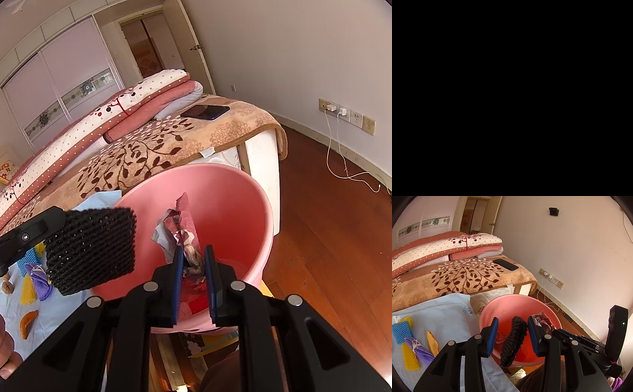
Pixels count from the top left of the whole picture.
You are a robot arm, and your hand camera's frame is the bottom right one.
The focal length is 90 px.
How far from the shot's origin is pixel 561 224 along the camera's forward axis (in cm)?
84.9

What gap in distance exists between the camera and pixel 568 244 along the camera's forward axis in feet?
2.96

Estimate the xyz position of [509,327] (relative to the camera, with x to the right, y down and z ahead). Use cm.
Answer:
(-1.5, 13.3, 37.3)

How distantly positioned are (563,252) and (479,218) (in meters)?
3.09

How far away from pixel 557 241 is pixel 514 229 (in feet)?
3.18

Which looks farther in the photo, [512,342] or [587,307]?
[587,307]

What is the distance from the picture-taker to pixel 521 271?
1.715 ft

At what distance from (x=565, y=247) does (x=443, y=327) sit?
53.08 inches

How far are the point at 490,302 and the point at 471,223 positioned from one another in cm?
351.2

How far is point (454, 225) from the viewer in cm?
159.3

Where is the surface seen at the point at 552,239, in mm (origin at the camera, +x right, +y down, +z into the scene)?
(553, -782, 1041)

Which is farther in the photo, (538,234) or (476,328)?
(538,234)

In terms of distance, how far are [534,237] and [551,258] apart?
1.507 ft

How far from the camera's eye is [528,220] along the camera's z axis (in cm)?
120.9

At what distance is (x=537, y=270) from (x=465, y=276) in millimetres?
1230

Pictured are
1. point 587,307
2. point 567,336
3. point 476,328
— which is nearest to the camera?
point 567,336

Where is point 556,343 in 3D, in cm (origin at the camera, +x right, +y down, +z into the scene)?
(3.8, 4.1, 6.5)

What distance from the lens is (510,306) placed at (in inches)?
12.70

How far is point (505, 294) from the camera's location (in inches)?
19.74

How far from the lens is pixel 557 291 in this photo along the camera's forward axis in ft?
3.93

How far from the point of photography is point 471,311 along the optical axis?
0.26m

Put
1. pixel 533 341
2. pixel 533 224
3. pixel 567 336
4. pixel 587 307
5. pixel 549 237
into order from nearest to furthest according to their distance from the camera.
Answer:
pixel 533 341, pixel 567 336, pixel 587 307, pixel 549 237, pixel 533 224

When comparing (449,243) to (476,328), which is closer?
(476,328)
